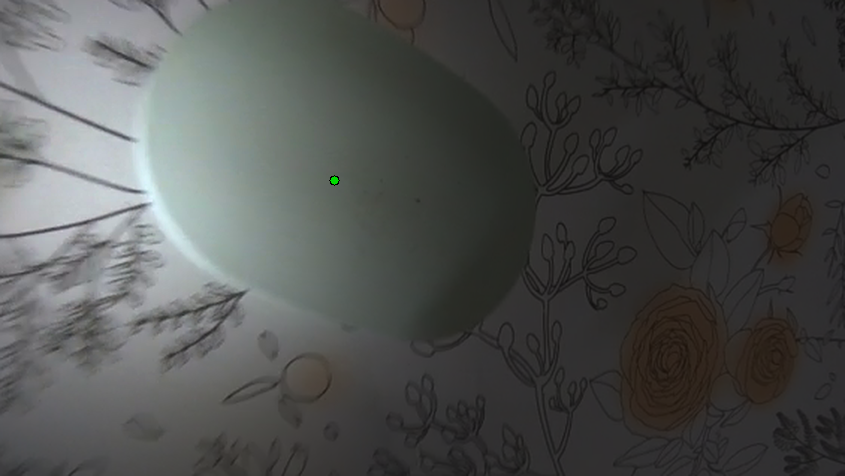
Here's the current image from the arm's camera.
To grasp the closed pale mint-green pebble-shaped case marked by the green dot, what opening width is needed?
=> 3.9 centimeters.
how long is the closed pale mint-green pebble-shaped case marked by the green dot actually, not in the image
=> 5.7 centimeters.
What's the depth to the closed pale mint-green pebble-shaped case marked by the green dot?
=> 7.6 centimeters.
